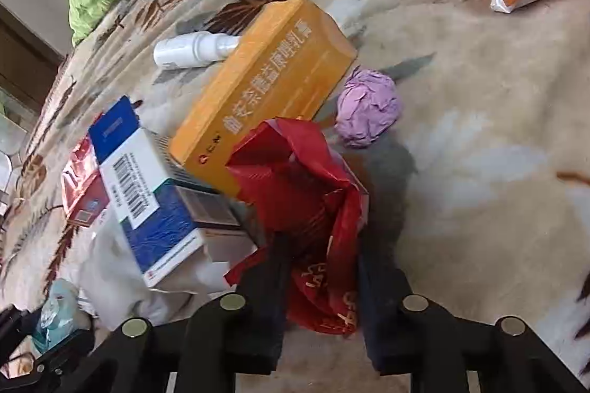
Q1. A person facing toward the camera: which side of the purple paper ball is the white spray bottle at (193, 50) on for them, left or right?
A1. right

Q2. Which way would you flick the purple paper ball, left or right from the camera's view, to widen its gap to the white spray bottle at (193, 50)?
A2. right

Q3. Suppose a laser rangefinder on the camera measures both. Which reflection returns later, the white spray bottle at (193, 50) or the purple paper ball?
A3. the white spray bottle

